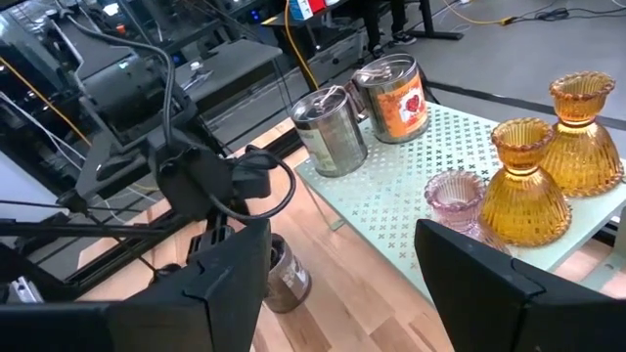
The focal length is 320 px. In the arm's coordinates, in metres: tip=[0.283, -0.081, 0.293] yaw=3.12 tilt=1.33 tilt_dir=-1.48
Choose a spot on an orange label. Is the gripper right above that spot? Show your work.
Orange label: pixel (403, 103)
Going straight down, the gripper lands: below the image
Error right in the image ≈ 0.053 m
Error up in the image ≈ 0.286 m
Image right, in the arm's axes = (cos(yaw), sin(yaw)) = (cos(3.12), sin(3.12)) = (-1.000, 0.022)
Image up, in the arm's axes = (-sin(yaw), cos(yaw)) = (-0.022, -1.000)
Move = error right × image right + error up × image up = 0.053 × (-1.000, 0.022) + 0.286 × (-0.022, -1.000) = (-0.059, -0.285) m
Target = tip + move = (0.283, -0.081) + (-0.059, -0.285) = (0.224, -0.366) m
Length of the move = √((-0.059)² + (-0.285)²) = 0.291 m
Lined up (within 0.02 m)? 0.291 ≥ 0.02, so no
